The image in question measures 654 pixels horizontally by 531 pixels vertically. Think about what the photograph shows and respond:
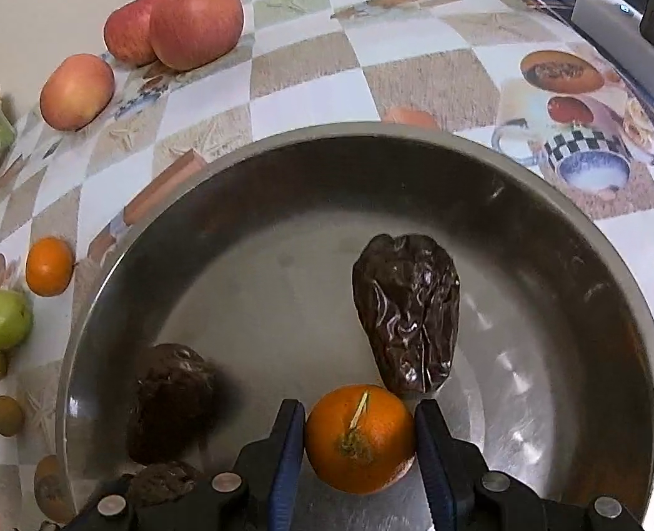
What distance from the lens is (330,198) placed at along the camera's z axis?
0.166 meters

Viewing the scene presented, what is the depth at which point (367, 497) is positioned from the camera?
121 mm

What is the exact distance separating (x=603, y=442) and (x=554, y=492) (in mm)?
25

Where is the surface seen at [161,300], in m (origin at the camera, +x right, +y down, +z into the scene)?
(-0.077, 0.014, 0.166)

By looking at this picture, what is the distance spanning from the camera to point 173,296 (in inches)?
6.65

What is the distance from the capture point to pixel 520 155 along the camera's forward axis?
0.529 ft

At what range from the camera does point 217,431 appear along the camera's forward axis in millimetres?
144

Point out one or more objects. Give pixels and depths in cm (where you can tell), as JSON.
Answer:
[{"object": "steel bowl", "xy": [294, 232], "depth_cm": 17.1}, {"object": "white power strip", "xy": [642, 47]}]

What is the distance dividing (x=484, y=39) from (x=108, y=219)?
0.255 m

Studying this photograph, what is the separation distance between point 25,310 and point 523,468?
0.289m

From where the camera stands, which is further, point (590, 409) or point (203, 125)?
point (203, 125)

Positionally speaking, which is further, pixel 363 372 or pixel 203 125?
pixel 203 125

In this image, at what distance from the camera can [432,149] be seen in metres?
0.140

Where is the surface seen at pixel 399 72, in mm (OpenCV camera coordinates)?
(38, -110, 194)

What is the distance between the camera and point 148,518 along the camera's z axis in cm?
6.4

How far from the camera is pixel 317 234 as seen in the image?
0.553ft

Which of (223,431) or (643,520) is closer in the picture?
(643,520)

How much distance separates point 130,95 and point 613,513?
0.386 m
